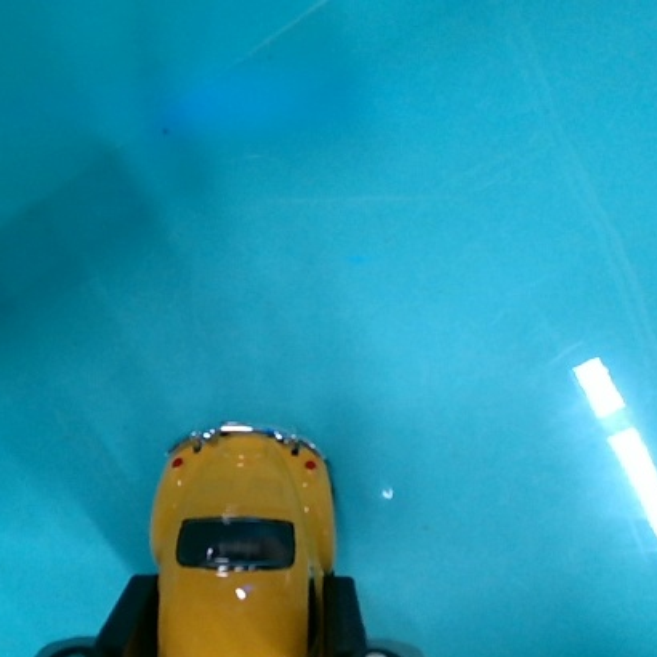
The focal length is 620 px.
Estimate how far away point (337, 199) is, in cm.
14.6
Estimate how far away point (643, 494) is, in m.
0.154
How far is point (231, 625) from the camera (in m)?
0.139
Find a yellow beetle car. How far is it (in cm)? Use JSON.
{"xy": [244, 511], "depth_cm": 14.6}
